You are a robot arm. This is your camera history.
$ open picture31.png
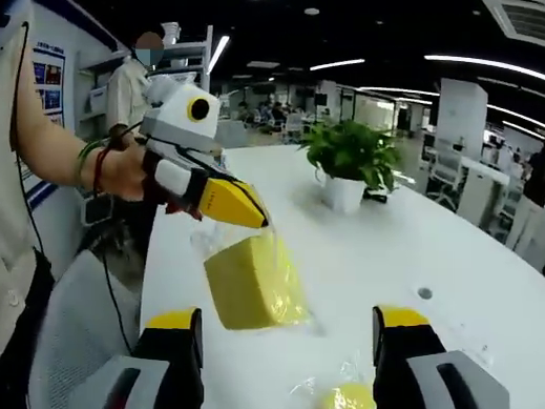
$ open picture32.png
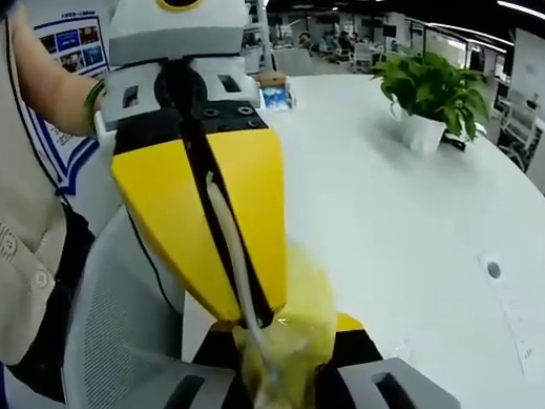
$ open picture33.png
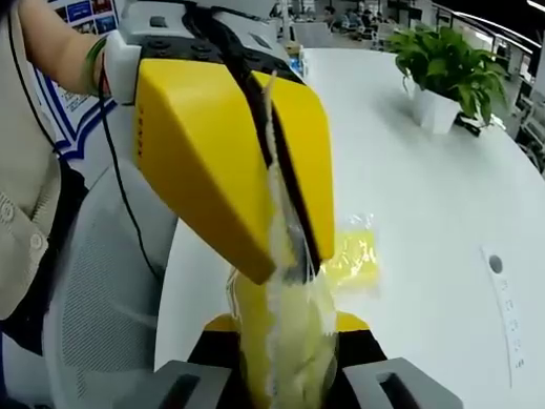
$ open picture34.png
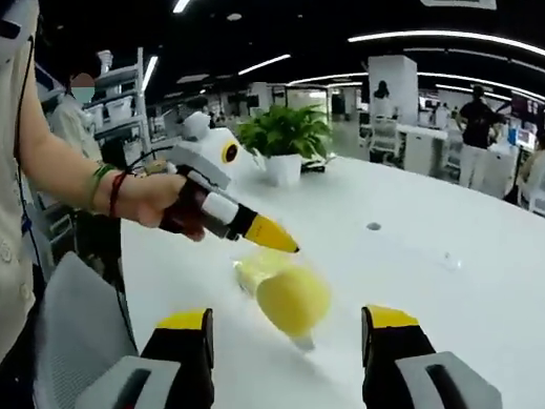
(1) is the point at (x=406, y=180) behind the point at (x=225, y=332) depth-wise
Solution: Yes.
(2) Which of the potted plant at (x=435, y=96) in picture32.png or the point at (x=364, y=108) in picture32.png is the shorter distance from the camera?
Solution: The potted plant at (x=435, y=96) in picture32.png.
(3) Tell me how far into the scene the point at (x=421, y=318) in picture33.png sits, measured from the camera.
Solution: 9.1 inches.
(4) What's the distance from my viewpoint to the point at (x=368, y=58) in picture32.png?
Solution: 163.7 inches.
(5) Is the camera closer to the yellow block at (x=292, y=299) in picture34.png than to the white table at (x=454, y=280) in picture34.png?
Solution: Yes.
